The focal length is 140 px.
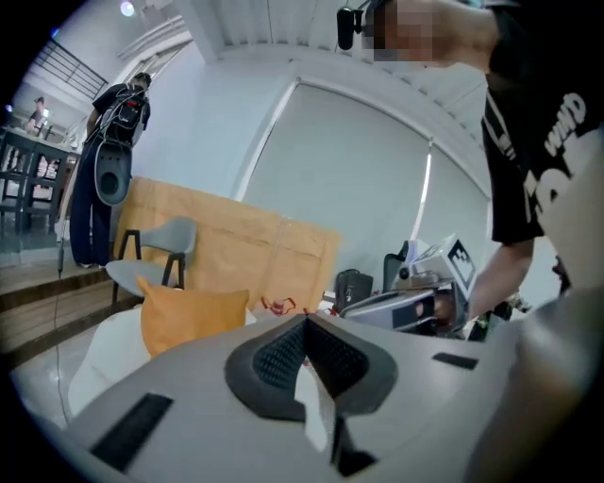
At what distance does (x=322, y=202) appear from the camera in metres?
1.196

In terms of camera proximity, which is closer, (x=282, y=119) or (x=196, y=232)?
(x=196, y=232)

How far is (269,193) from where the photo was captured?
1157 mm

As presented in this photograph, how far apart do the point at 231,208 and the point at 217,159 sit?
1.458ft

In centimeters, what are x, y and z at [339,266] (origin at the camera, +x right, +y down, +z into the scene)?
(32.8, 22.8, 125.7)

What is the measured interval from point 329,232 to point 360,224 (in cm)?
43.5

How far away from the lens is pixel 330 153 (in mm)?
1163

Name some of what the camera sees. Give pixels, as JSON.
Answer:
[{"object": "cushion", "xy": [188, 310]}]

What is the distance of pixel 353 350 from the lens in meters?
0.063

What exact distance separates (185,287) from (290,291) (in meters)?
0.818

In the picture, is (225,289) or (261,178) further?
(261,178)

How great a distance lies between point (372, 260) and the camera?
50.28 inches

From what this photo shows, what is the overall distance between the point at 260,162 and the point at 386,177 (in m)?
1.204

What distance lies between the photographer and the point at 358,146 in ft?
3.848

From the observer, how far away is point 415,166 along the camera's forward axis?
122.6 centimetres

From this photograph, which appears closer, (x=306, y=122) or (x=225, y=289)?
(x=225, y=289)

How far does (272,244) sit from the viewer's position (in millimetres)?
944

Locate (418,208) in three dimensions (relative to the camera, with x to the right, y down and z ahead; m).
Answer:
(1.245, -0.352, 1.268)
